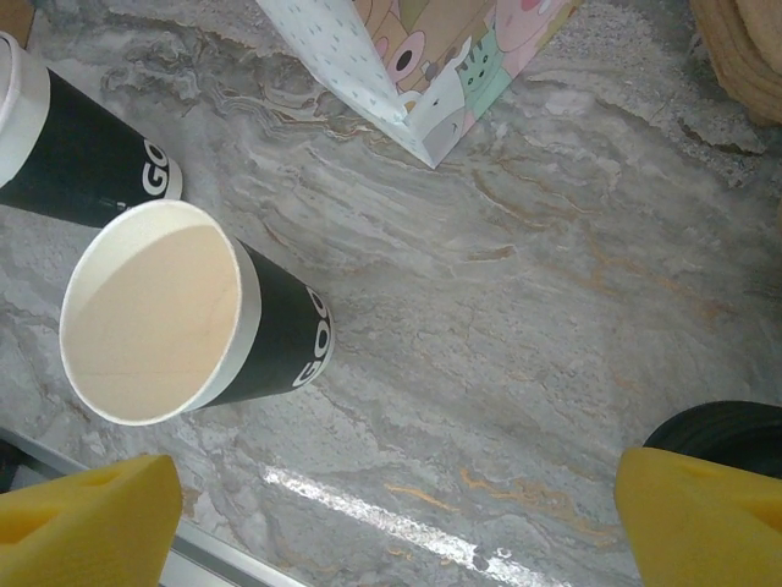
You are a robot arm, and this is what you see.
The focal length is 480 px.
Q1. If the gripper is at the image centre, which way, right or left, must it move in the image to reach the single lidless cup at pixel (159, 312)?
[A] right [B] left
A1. [B]

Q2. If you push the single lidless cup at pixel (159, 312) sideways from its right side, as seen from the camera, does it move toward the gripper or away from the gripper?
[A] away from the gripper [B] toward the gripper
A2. [A]

